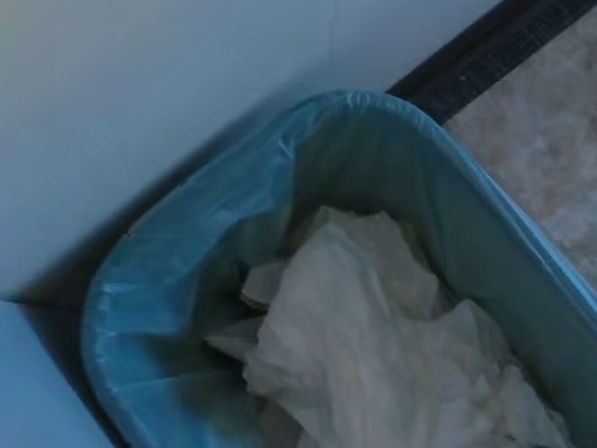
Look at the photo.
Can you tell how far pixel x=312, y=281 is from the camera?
around 71.7 cm
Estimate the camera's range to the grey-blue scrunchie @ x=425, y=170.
not in view
